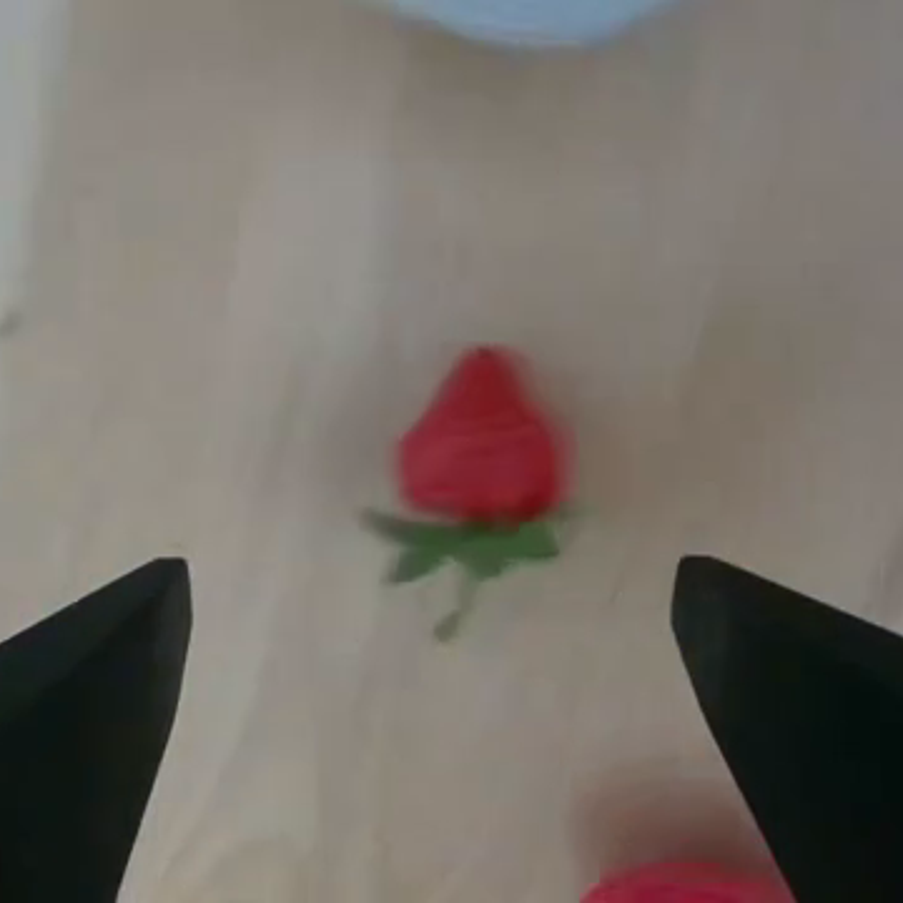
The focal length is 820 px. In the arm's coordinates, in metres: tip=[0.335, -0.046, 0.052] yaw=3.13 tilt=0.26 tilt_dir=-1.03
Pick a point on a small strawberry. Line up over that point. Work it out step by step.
Small strawberry: pixel (482, 452)
Going straight down, the gripper lands at: (454, 520)
Error right in the picture ≈ 0.006 m
Error up in the picture ≈ 0.014 m
Picture right, in the arm's axes = (cos(yaw), sin(yaw)) = (cos(3.13), sin(3.13)) = (-1.000, 0.012)
Picture up, in the arm's axes = (-sin(yaw), cos(yaw)) = (-0.012, -1.000)
Move = error right · picture right + error up · picture up = 0.006 · (-1.000, 0.012) + 0.014 · (-0.012, -1.000) = (-0.006, -0.014) m
New position = tip + move = (0.335, -0.046) + (-0.006, -0.014) = (0.329, -0.060) m
Length of the move = √((-0.006)² + (-0.014)²) = 0.015 m
Lined up before moving (within 0.02 m)? 0.015 < 0.02, so yes
